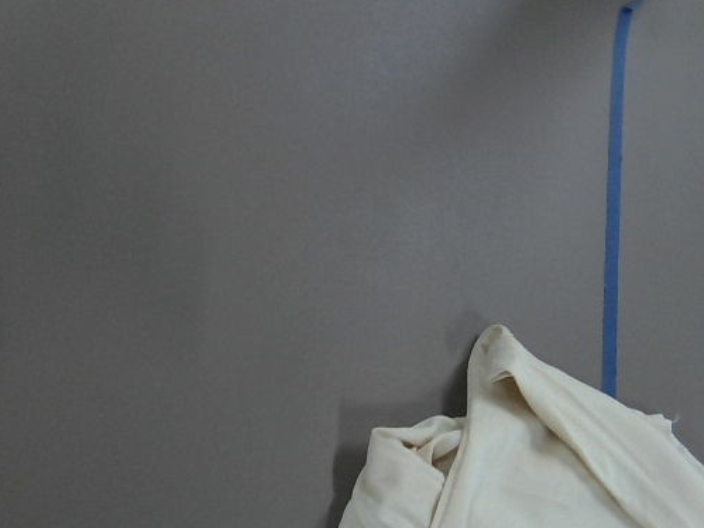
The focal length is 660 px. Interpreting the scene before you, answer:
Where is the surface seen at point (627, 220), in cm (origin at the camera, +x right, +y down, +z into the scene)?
(15.8, -2.5, 37.8)

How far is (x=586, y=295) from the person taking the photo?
0.354 metres

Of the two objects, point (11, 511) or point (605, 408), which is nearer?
point (11, 511)

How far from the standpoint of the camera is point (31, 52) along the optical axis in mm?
269

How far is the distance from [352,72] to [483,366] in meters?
0.157

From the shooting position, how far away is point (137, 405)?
0.254 metres

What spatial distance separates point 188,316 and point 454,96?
0.181 m

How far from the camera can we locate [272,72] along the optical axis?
310mm

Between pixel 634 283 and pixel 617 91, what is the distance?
0.118m

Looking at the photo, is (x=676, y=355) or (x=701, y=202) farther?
(x=701, y=202)

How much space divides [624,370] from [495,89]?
168mm

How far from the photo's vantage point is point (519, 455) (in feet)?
1.010

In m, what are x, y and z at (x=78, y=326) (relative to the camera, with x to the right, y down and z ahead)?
(-0.105, 0.024, 0.252)

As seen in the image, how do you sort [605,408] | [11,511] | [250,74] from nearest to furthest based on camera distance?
[11,511]
[250,74]
[605,408]

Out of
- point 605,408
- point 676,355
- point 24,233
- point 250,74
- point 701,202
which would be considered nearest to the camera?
point 24,233

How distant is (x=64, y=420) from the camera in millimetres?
243

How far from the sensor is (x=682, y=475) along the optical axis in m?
0.344

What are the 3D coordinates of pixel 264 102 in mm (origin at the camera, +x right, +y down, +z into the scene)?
(-40, -74, 305)

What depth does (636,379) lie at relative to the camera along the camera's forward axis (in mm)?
356

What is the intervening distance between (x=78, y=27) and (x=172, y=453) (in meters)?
0.180

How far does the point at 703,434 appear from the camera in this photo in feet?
1.195

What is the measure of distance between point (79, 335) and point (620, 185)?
0.299 metres

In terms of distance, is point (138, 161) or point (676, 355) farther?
point (676, 355)
